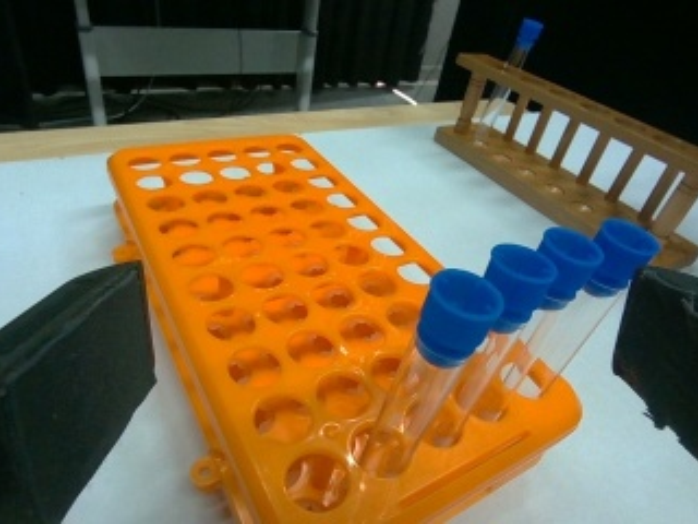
[request] what is distance of the surface at (x=293, y=186) to the camera
Reply in plain English.
[reply] 27.4 cm.
[request] depth of the surface at (x=546, y=99)
Reply in plain English.
[reply] Roughly 37.5 cm from the viewpoint.
[request] Which is farther away in this picture, the surface at (x=391, y=201) or the surface at (x=539, y=402)? Reply in plain English.
[reply] The surface at (x=391, y=201) is the farther one.
[request] Range to the surface at (x=77, y=372)? Reply in plain English.
[reply] Roughly 6.5 cm from the viewpoint.
[request] Next: depth of the surface at (x=114, y=46) minus depth of the surface at (x=251, y=313). Reply in plain English.
[reply] About 129.4 cm.
[request] How far from the surface at (x=77, y=372) is the surface at (x=251, y=313)? Reply in plain English.
[reply] Roughly 11.7 cm.
